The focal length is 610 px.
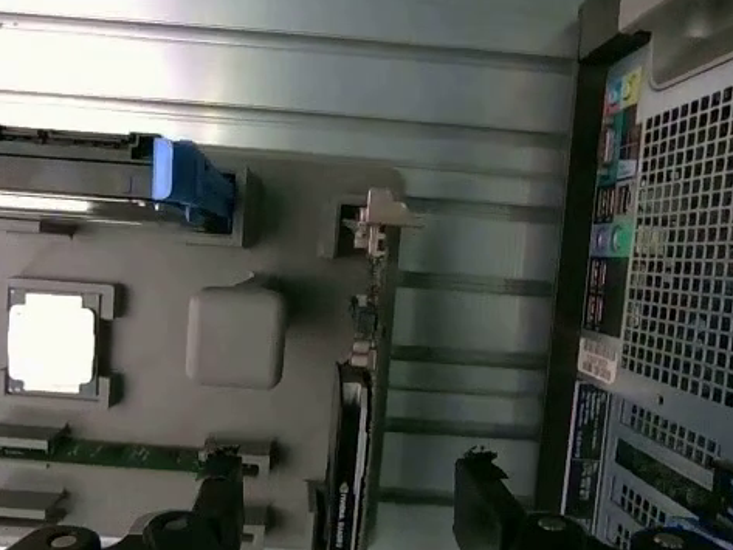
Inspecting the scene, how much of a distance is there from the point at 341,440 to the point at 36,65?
0.249m

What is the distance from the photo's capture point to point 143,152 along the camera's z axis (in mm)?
168

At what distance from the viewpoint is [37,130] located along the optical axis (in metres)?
0.162

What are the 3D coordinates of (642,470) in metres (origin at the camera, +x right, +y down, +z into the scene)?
(0.128, 0.091, 0.292)

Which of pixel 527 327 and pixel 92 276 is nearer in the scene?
pixel 92 276

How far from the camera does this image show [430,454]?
334mm

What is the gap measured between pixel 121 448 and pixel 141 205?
0.185 meters

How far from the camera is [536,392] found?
13.21 inches

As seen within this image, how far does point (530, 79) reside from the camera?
0.328 m

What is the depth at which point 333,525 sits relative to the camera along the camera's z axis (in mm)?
253

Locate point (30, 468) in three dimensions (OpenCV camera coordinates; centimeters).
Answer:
(-16.4, 9.5, 28.1)

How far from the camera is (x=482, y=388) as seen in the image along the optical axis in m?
0.334

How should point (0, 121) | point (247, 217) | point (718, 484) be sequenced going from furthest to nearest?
1. point (0, 121)
2. point (247, 217)
3. point (718, 484)

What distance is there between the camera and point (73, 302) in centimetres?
29.3

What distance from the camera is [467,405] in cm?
33.4

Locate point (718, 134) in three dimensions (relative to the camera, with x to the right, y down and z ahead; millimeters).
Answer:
(126, -51, 230)

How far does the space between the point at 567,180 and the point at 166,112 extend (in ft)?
0.689

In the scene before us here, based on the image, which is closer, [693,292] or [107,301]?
[693,292]

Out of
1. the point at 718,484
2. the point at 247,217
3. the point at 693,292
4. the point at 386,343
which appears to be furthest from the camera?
the point at 247,217

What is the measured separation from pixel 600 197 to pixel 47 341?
0.936 ft

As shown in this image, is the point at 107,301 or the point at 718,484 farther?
the point at 107,301

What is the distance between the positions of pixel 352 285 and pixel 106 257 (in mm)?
130

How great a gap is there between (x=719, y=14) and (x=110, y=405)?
12.59 inches
